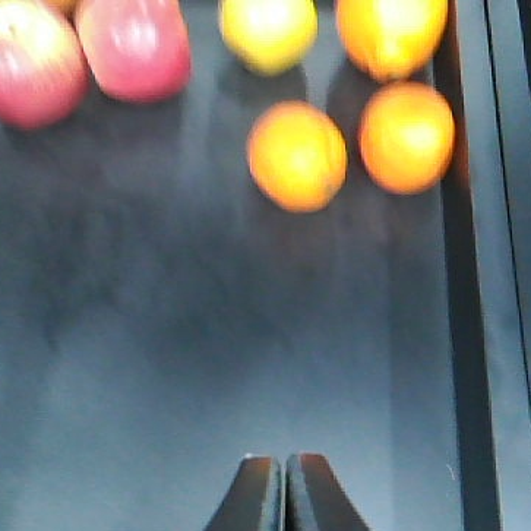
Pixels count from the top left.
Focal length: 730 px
- If the photo is cropped starting at the upper edge, would the lemon be removed before the orange near <297, 149>? Return JSON.
- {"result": "yes"}
- If fog creeps into the image from the top edge, which of the orange near <297, 149> or the lemon is swallowed first? Return JSON.
- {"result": "the lemon"}
